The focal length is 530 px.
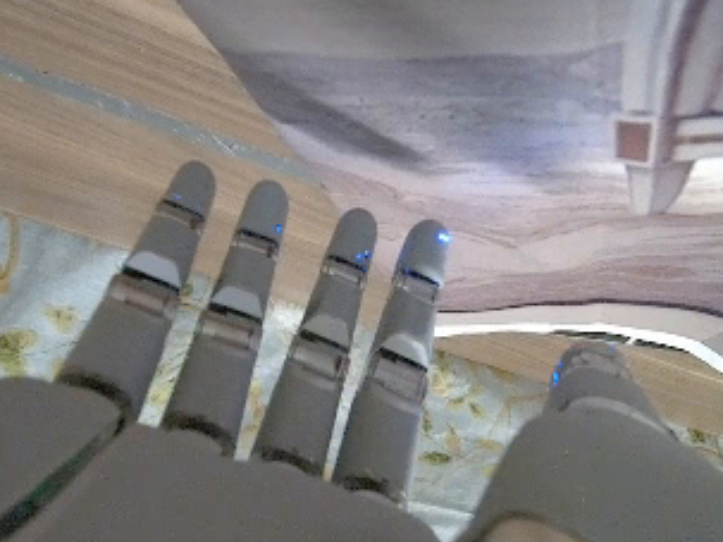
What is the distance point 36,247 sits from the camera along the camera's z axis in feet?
1.752

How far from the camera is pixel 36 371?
503 mm

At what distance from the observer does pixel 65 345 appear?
51.7 cm

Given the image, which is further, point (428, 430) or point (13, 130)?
point (428, 430)

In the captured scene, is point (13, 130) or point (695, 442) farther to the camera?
point (695, 442)

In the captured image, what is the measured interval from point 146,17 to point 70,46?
0.058 metres

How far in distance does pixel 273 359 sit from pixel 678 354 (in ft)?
1.269

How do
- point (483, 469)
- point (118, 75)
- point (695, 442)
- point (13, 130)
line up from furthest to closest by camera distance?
point (695, 442), point (483, 469), point (13, 130), point (118, 75)

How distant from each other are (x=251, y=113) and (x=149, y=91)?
0.192 feet

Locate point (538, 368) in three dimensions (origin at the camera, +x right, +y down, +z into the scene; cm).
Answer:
(19.6, 10.4, 59.8)

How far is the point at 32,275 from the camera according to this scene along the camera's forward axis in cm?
52.6

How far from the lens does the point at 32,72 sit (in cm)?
30.2

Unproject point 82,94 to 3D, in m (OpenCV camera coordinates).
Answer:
(-0.163, -0.093, 0.312)

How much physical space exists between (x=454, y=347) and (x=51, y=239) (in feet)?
1.451

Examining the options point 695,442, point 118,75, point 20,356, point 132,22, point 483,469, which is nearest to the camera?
point 132,22

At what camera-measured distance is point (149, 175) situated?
38.6cm

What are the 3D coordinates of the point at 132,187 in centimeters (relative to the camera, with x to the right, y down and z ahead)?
(-17.8, -5.8, 41.0)

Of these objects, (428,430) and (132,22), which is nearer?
(132,22)

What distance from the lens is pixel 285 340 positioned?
57.7cm

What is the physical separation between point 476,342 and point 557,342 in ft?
0.271

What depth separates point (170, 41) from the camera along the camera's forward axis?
0.847 ft

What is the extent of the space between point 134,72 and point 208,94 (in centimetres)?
3.9

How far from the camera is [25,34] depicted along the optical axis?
0.274 m
